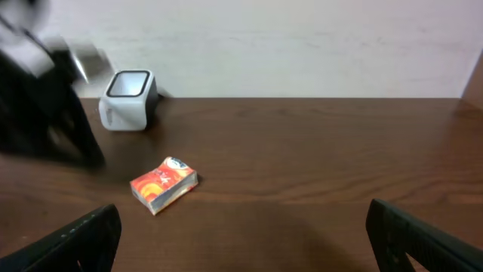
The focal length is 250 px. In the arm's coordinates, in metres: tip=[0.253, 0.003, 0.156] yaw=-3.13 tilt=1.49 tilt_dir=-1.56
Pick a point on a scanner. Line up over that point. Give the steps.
Scanner: pixel (129, 99)
Going straight down, the gripper lands: below the picture
Error right in the picture ≈ -0.201 m
Error up in the picture ≈ 0.349 m
Picture right, in the arm's axes = (cos(yaw), sin(yaw)) = (cos(-3.13), sin(-3.13)) = (-1.000, -0.012)
Picture up, in the arm's axes = (-sin(yaw), cos(yaw)) = (0.012, -1.000)
Move = error right · picture right + error up · picture up = -0.201 · (-1.000, -0.012) + 0.349 · (0.012, -1.000) = (0.205, -0.347) m
Target = tip + move = (0.253, 0.003) + (0.205, -0.347) = (0.458, -0.344) m
Distance to move = √(0.205² + (-0.347)²) = 0.403 m
Lined up already (within 0.02 m)? 0.403 ≥ 0.02, so no
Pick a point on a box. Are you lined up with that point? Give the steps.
Box: pixel (164, 185)
Going straight down, the gripper lands: below the picture
Error right in the picture ≈ -0.096 m
Error up in the picture ≈ 0.167 m
Picture right, in the arm's axes = (cos(yaw), sin(yaw)) = (cos(-3.13), sin(-3.13)) = (-1.000, -0.012)
Picture up, in the arm's axes = (-sin(yaw), cos(yaw)) = (0.012, -1.000)
Move = error right · picture right + error up · picture up = -0.096 · (-1.000, -0.012) + 0.167 · (0.012, -1.000) = (0.098, -0.166) m
Target = tip + move = (0.253, 0.003) + (0.098, -0.166) = (0.351, -0.163) m
Distance to move = √(0.098² + (-0.166)²) = 0.193 m
Lined up (within 0.02 m)? 0.193 ≥ 0.02, so no
